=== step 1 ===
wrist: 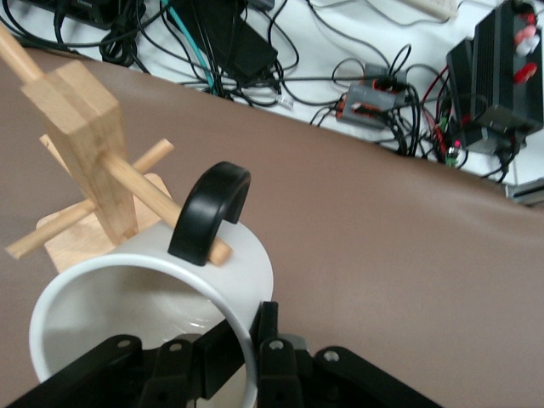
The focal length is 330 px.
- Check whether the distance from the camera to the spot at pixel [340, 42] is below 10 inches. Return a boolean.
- False
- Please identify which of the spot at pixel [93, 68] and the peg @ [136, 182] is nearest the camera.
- The peg @ [136, 182].
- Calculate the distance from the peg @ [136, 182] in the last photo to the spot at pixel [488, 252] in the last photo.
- 26.7 inches.
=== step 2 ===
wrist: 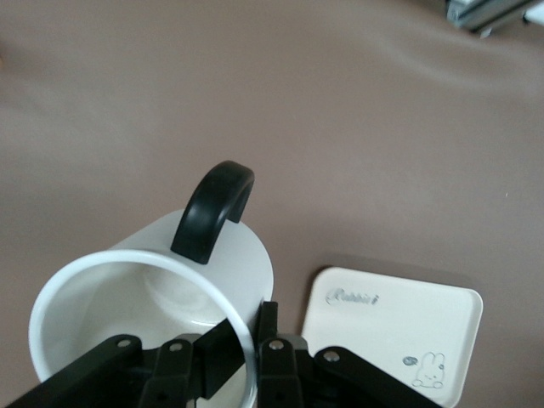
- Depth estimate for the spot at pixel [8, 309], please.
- 17.1 inches.
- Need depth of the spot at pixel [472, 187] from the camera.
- 21.3 inches.
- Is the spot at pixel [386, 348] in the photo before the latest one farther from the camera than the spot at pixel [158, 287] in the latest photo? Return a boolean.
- True
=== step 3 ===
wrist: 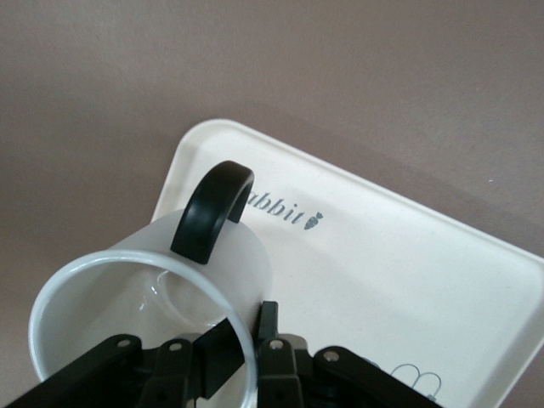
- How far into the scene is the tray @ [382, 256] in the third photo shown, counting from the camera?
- 9.8 inches.
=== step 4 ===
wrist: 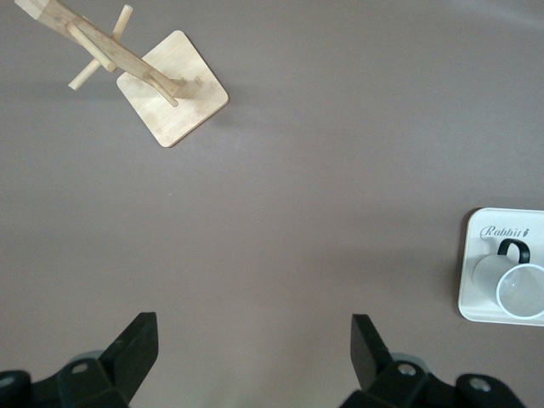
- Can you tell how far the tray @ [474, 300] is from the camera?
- 24.9 inches.
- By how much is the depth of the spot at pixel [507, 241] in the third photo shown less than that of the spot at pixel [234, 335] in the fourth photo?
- 17.2 inches.
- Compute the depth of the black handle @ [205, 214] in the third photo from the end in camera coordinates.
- 4.9 inches.
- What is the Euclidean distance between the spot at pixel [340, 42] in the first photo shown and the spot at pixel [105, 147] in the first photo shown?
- 24.8 inches.
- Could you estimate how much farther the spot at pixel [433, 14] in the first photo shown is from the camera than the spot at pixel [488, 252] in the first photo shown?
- 5.6 inches.
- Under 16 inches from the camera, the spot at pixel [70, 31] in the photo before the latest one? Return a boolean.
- True
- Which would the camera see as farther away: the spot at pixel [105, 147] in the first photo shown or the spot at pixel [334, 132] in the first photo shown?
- The spot at pixel [334, 132] in the first photo shown.
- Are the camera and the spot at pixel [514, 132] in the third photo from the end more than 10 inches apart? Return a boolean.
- True
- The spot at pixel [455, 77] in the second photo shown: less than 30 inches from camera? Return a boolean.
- True
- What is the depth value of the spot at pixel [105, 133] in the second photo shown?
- 17.1 inches.
